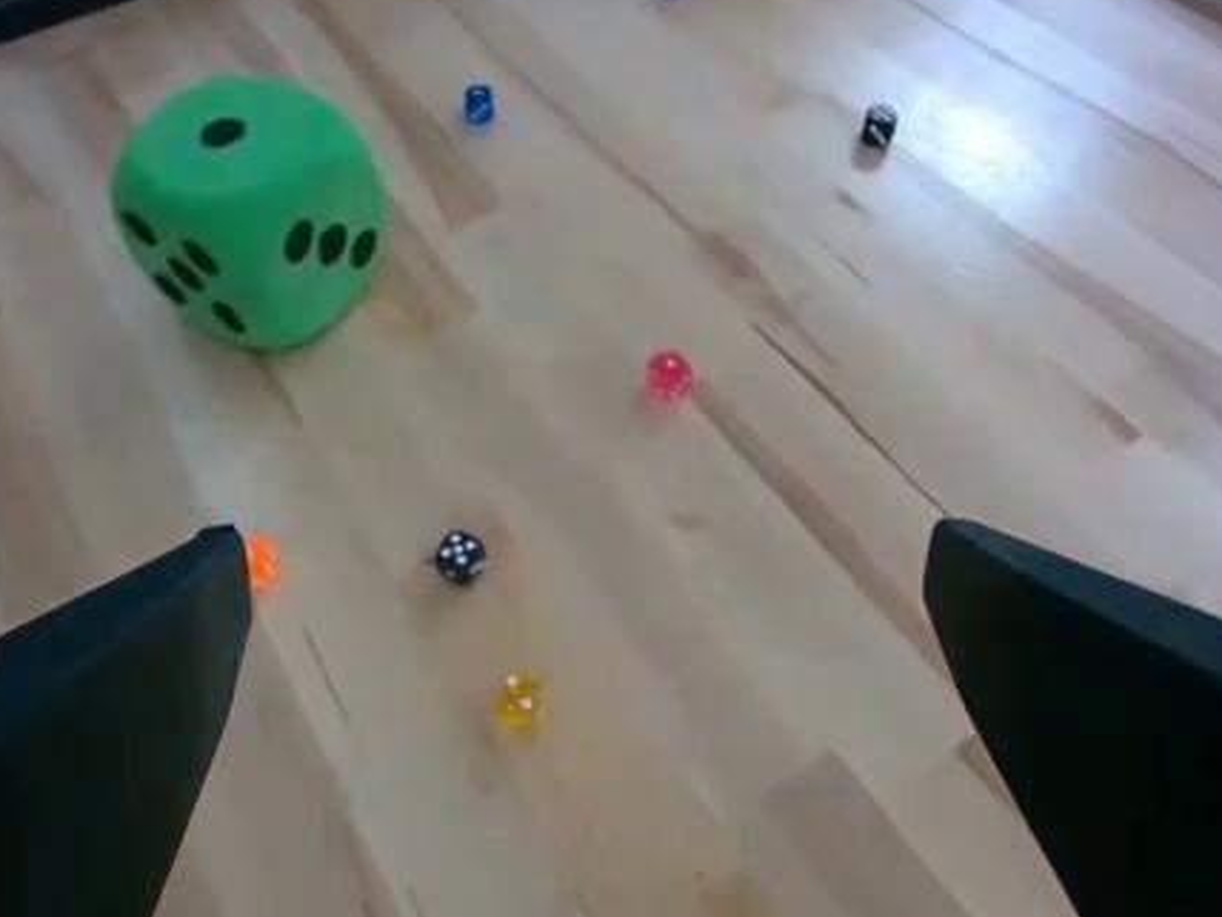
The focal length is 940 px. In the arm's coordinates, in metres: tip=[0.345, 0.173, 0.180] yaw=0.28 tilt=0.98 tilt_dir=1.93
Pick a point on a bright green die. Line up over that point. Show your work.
Bright green die: at (249, 192)
Spot straight below the gripper: (642, 873)
Offset right in the picture: about -0.123 m
Offset up in the picture: about 0.205 m
Picture right, in the arm's axes = (cos(yaw), sin(yaw)) = (cos(0.28), sin(0.28)) = (0.961, 0.276)
Picture up, in the arm's axes = (-sin(yaw), cos(yaw)) = (-0.276, 0.961)
Move = offset right * picture right + offset up * picture up = -0.123 * (0.961, 0.276) + 0.205 * (-0.276, 0.961) = (-0.175, 0.163) m
New position = tip + move = (0.345, 0.173) + (-0.175, 0.163) = (0.170, 0.336) m
Distance to move = sqrt((-0.175)^2 + 0.163^2) = 0.239 m
Already lined up (within 0.02 m)? 0.239 >= 0.02, so no
